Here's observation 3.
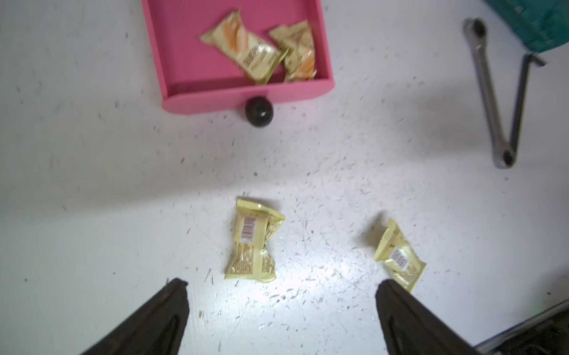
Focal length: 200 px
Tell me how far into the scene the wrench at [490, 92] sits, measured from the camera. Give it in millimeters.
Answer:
319 mm or so.
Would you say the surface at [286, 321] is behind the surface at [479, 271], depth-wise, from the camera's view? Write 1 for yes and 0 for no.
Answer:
0
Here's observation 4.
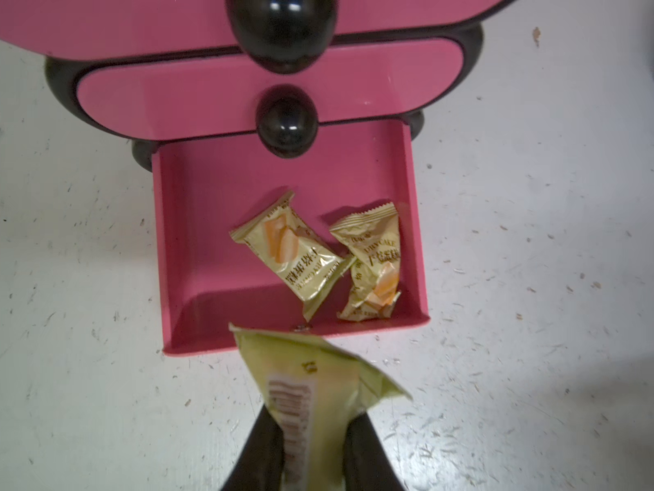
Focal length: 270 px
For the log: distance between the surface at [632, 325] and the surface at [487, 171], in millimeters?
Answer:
Around 171 mm.
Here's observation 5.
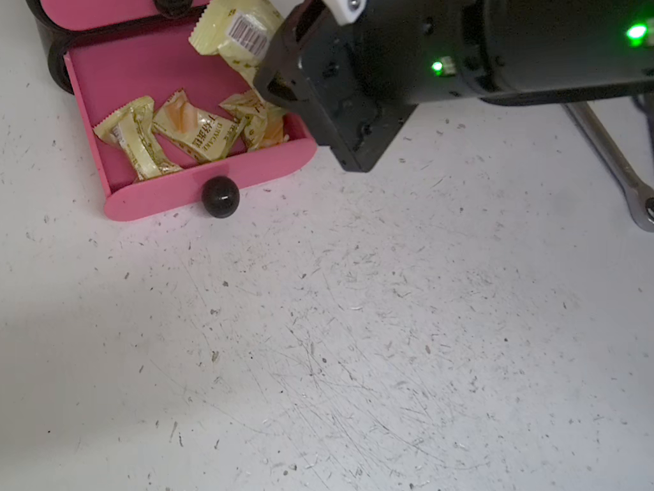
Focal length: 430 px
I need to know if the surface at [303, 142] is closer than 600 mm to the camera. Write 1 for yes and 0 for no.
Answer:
1
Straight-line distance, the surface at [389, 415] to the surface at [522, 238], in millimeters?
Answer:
Approximately 202 mm.
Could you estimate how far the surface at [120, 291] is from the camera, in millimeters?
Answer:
Estimated at 300 mm.
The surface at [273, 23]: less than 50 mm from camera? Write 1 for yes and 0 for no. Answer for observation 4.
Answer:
0
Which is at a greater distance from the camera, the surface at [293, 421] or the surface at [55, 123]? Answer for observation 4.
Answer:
The surface at [55, 123], I'd say.
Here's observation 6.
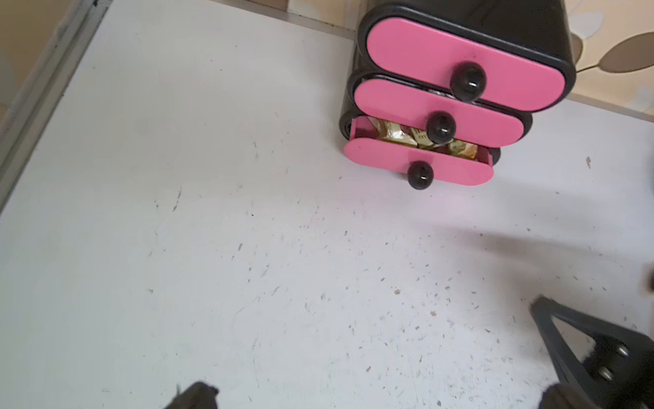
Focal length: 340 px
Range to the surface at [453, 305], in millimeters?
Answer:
Roughly 354 mm from the viewpoint.
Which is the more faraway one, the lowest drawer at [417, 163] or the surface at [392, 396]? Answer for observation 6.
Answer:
The lowest drawer at [417, 163] is the more distant one.
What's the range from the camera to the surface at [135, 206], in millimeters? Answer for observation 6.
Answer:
About 368 mm from the camera.
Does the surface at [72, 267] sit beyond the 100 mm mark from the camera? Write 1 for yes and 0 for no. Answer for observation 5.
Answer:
1
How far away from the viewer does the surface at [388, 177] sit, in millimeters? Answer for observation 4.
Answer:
Its depth is about 213 mm.
